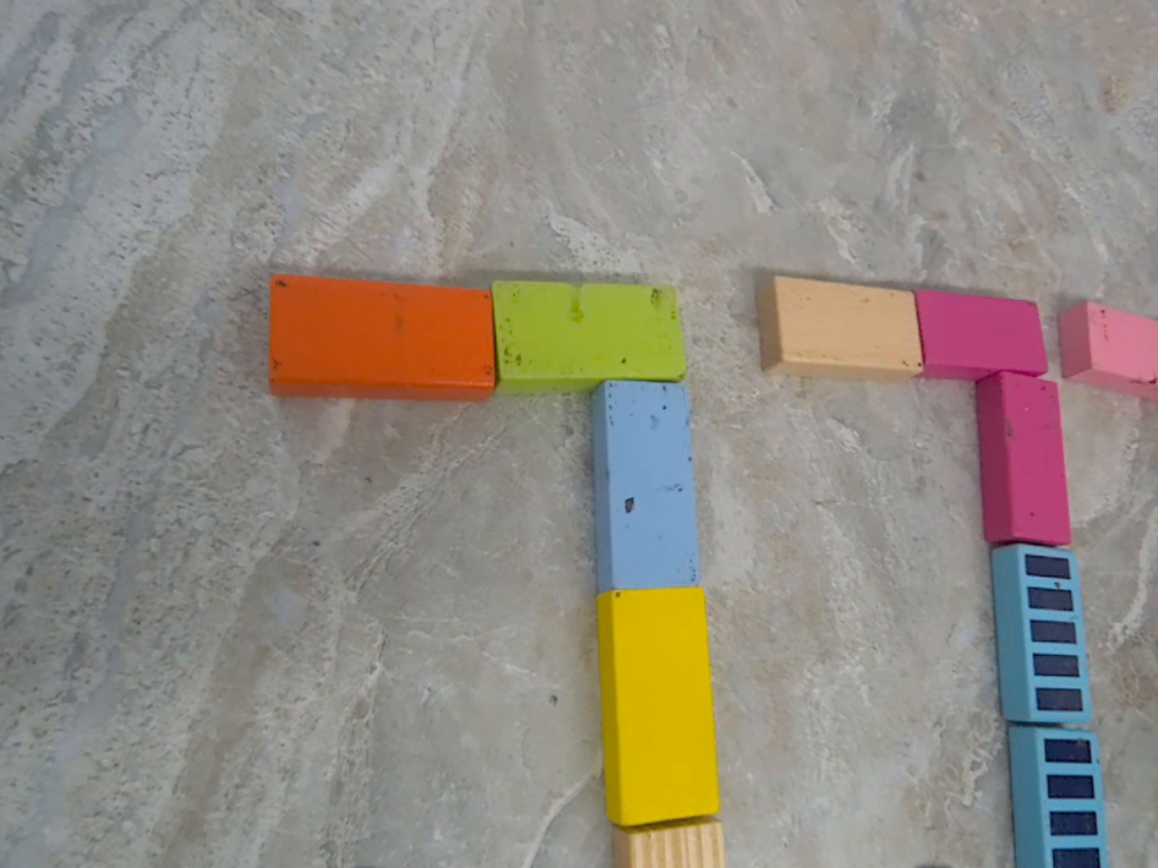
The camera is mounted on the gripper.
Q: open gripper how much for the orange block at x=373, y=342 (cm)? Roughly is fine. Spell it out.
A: Three centimetres
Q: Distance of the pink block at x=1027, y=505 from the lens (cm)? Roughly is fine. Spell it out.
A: Thirty centimetres
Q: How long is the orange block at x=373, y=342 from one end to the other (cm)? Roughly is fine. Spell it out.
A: Six centimetres
